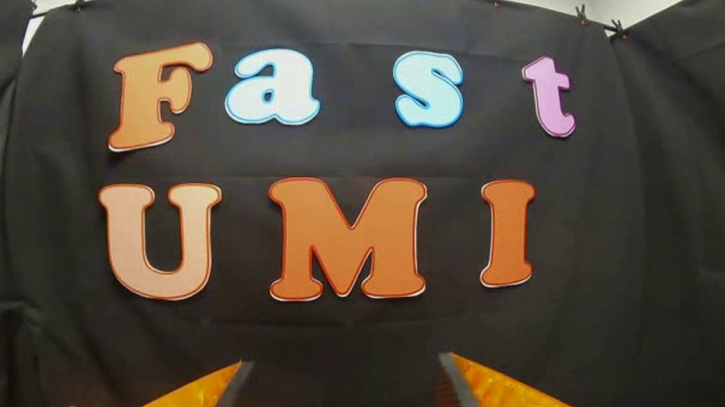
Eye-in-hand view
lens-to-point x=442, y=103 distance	96.5 cm
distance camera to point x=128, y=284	81.1 cm
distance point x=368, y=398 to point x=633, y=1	206.5 cm
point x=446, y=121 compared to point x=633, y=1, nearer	point x=446, y=121
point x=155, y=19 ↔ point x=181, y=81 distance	30.2 cm
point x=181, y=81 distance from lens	87.9 cm
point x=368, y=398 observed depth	84.6 cm
